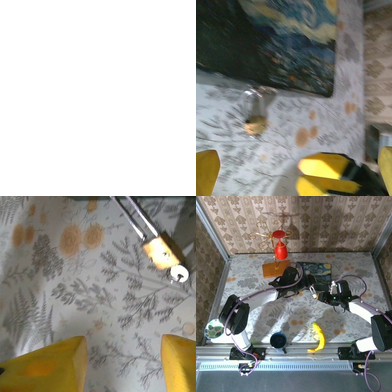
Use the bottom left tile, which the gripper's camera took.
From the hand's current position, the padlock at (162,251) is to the right.
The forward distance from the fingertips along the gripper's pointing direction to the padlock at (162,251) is 0.068 m.
